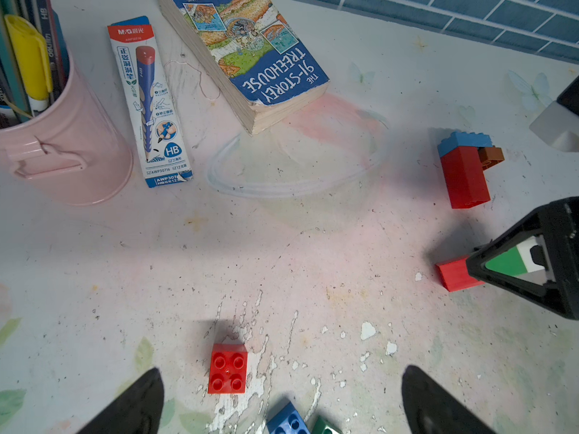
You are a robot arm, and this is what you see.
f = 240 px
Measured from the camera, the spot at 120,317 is 22.6 cm away.
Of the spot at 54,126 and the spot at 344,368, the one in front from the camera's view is the spot at 54,126.
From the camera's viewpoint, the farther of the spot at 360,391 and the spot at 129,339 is the spot at 360,391.
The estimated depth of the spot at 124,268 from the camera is 23.8 cm.
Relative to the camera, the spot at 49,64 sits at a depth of 15.3 cm.
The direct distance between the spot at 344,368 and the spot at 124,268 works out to 25.5 cm.
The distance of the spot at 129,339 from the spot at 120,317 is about 2.2 cm.
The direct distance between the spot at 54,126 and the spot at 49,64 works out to 3.4 cm.
